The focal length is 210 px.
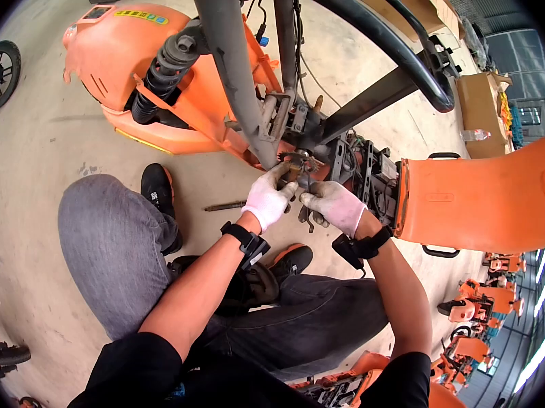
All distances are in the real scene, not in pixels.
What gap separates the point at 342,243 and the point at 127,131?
17.44 inches

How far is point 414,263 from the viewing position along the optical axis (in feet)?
3.094

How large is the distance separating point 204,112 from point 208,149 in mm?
68

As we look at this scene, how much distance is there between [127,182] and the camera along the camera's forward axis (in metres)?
0.496

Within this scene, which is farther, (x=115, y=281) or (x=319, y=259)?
(x=319, y=259)

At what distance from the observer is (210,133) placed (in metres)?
0.317

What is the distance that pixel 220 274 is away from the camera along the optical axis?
289 millimetres

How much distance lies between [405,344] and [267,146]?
15.75 inches

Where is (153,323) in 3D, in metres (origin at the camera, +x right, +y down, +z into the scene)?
(-0.148, 0.148, 0.199)

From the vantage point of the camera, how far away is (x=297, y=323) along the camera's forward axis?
0.342 metres

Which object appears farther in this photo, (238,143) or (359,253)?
(238,143)

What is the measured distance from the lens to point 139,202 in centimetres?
22.6

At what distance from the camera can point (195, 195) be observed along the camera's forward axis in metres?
0.590

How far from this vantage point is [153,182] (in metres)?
0.490

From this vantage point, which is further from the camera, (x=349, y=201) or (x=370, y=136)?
(x=370, y=136)

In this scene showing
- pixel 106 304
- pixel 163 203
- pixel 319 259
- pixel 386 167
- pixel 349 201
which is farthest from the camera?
pixel 319 259

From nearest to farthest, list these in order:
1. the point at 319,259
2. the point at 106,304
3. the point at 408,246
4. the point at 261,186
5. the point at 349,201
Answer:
the point at 106,304
the point at 349,201
the point at 261,186
the point at 319,259
the point at 408,246

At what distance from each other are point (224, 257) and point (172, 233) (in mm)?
229

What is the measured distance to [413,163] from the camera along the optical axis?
0.572 metres

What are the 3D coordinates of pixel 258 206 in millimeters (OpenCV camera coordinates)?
(-22, 3, 339)

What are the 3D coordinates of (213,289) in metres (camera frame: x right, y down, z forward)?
(-0.085, 0.123, 0.276)

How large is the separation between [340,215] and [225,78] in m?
0.243

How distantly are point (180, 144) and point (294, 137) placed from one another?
23.2cm
